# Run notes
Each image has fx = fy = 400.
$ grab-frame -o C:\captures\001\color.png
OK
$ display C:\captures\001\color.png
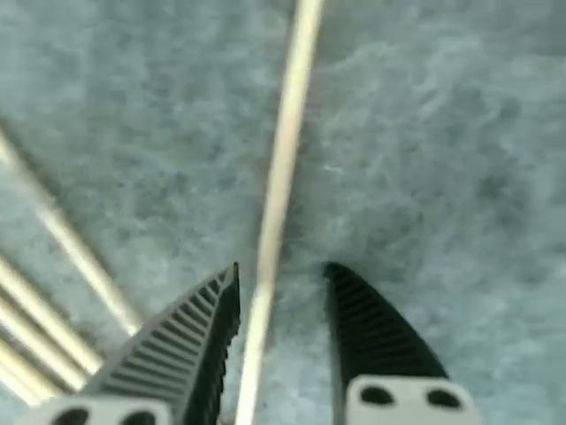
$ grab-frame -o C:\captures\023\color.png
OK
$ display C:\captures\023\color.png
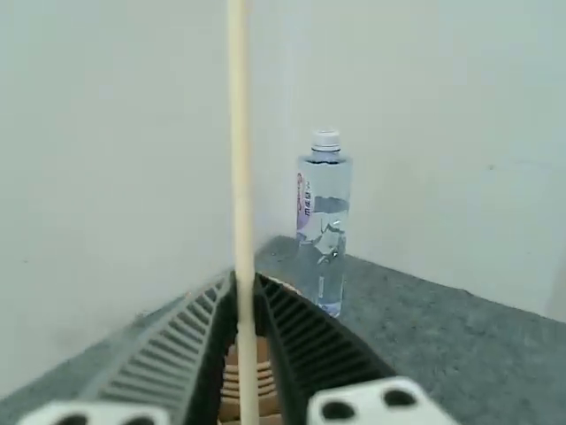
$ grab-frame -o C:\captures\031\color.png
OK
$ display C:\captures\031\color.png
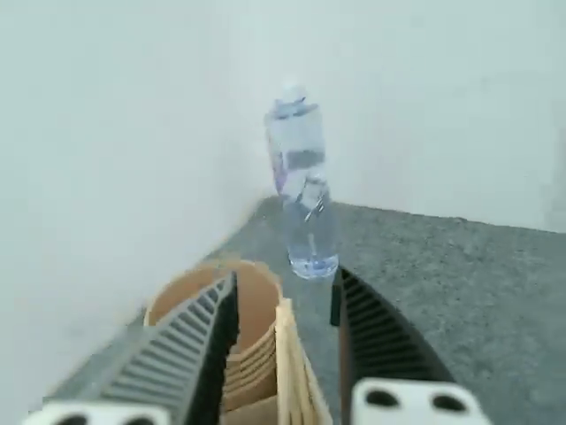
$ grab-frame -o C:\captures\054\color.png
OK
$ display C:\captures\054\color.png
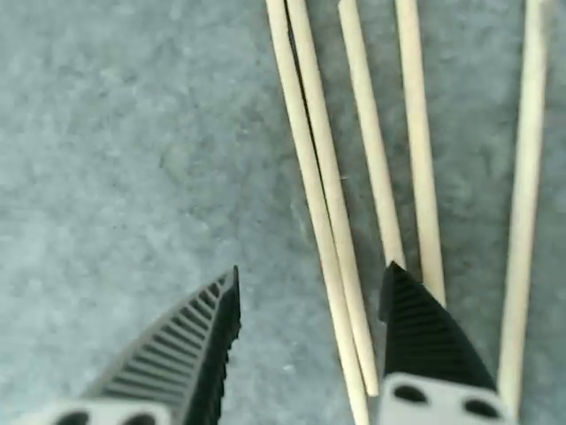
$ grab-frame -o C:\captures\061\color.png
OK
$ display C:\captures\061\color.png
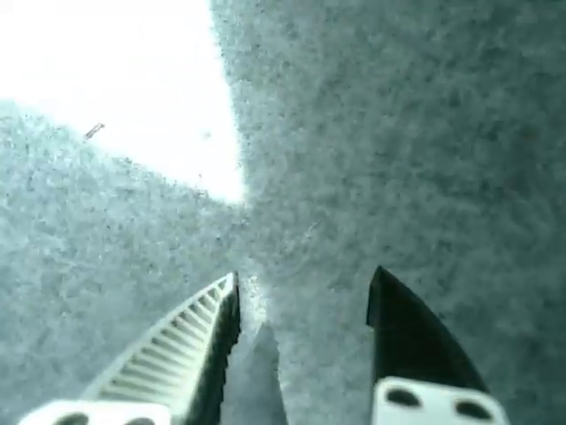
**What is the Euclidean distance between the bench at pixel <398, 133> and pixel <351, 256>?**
My estimate is 4.3 cm.

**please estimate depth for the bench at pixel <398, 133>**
It's about 13.2 cm away.

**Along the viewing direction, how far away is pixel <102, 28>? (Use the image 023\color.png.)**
I'd say 37.5 cm.

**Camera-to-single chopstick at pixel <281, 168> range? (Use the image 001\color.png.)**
That's 11.2 cm.

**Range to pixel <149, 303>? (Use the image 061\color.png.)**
14.3 cm, roughly.

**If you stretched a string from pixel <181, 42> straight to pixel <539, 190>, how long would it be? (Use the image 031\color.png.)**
They're about 46.1 cm apart.

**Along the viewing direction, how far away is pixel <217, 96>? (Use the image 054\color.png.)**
The camera is 13.9 cm from pixel <217, 96>.

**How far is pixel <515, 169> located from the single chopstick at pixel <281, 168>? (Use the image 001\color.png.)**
Estimated: 6.1 cm.

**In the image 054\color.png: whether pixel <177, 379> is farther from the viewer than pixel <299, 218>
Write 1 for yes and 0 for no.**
0

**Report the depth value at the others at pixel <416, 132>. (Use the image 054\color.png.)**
It's about 12.6 cm away.

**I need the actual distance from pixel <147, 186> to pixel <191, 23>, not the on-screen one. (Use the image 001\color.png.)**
Best guess: 4.9 cm.

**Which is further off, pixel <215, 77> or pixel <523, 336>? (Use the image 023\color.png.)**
It would be pixel <215, 77>.

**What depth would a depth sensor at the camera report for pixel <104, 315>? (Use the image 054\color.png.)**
16.2 cm.

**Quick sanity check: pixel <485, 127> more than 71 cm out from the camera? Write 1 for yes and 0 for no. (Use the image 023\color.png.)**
0

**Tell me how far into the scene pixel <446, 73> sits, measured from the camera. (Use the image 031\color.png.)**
Looks like 47.4 cm.

